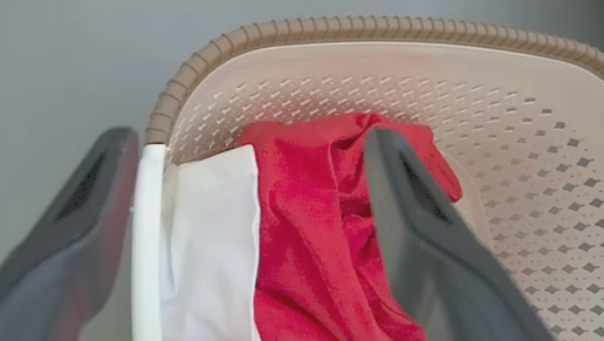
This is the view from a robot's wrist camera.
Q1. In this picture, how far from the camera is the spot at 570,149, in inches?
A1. Somewhere near 14.8 inches.

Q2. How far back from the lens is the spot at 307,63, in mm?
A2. Close to 293 millimetres.

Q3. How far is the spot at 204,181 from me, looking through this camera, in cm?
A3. 30.3 centimetres.

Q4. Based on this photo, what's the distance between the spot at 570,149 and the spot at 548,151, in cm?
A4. About 1.4 centimetres.

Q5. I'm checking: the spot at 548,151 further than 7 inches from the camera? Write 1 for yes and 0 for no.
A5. 1

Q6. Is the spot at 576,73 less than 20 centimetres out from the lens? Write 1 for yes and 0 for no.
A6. 0

